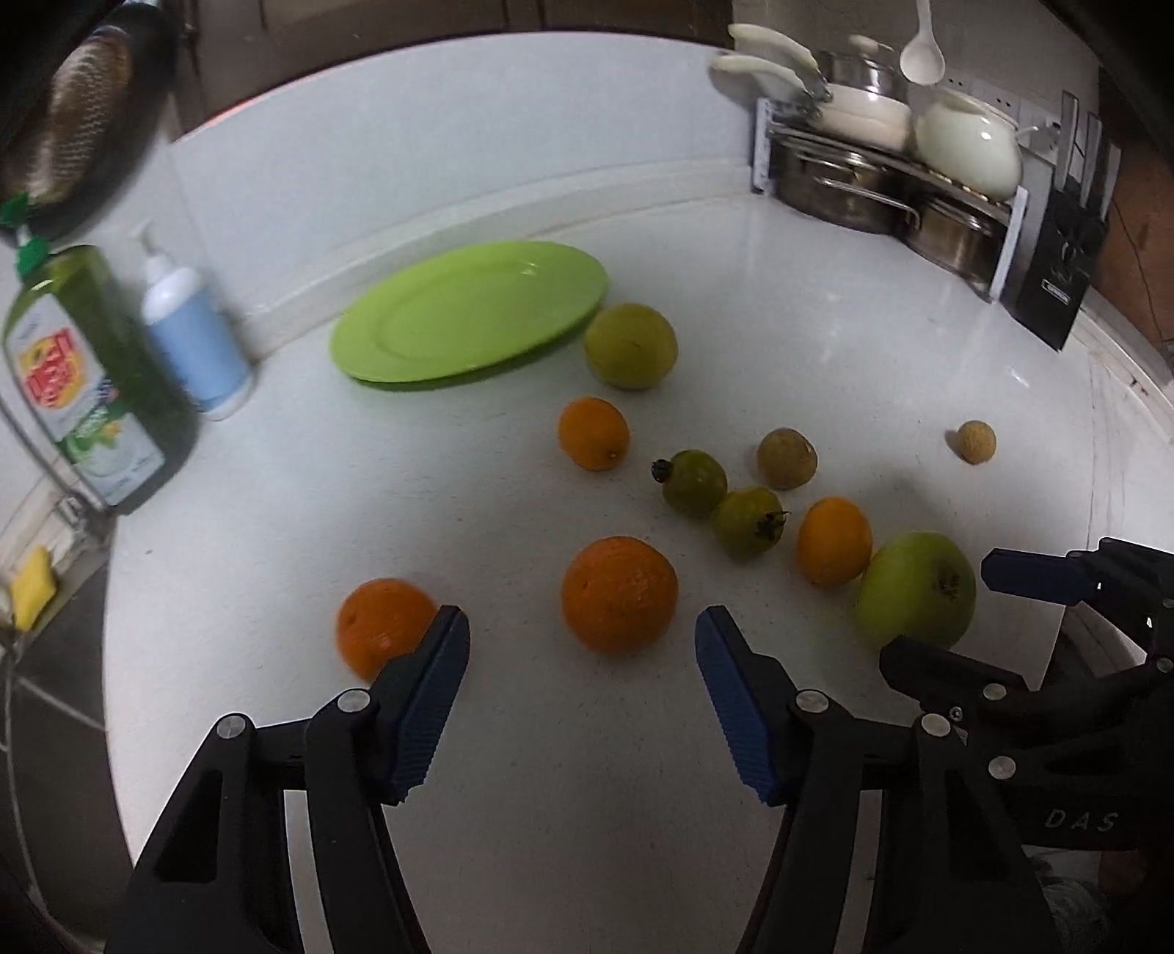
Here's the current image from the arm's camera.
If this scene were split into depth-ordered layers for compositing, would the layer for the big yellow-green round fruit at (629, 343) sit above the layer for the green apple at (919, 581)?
No.
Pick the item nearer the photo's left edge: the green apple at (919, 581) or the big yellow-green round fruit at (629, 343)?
The big yellow-green round fruit.
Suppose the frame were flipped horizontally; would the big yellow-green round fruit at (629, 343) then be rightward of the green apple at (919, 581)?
Yes.
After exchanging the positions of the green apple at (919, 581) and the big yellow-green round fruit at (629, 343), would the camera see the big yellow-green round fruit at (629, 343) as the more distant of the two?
No.
